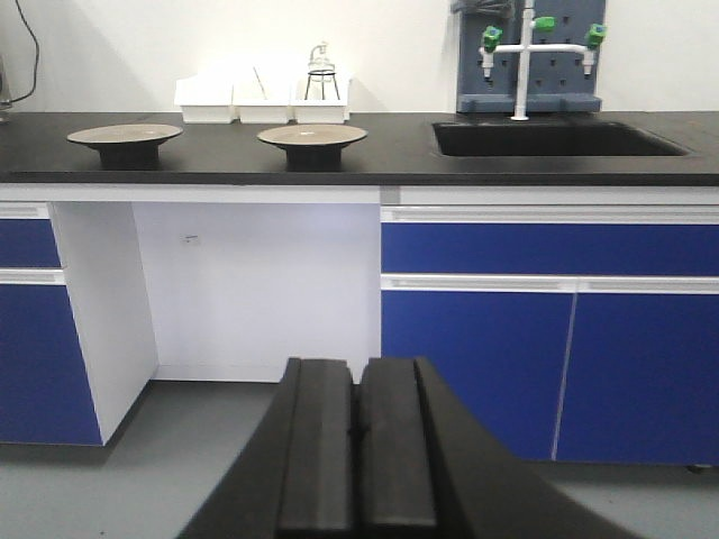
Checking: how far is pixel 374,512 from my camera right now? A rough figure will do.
I'd say 0.08 m.

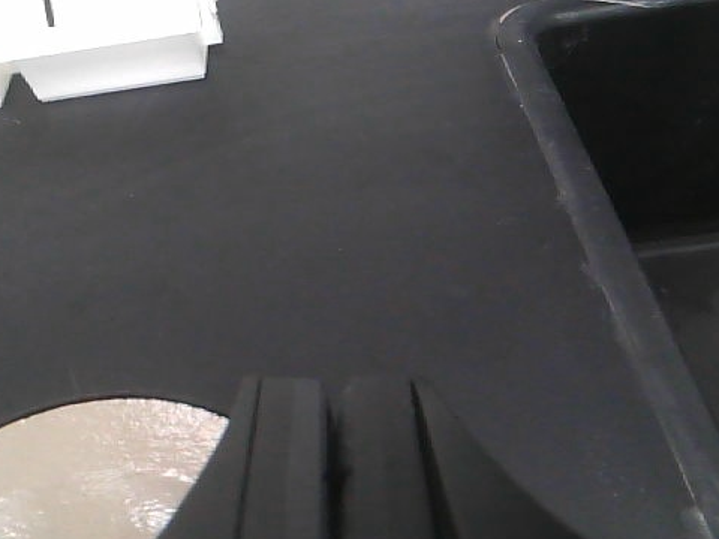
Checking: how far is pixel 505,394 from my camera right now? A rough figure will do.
I'd say 0.36 m.

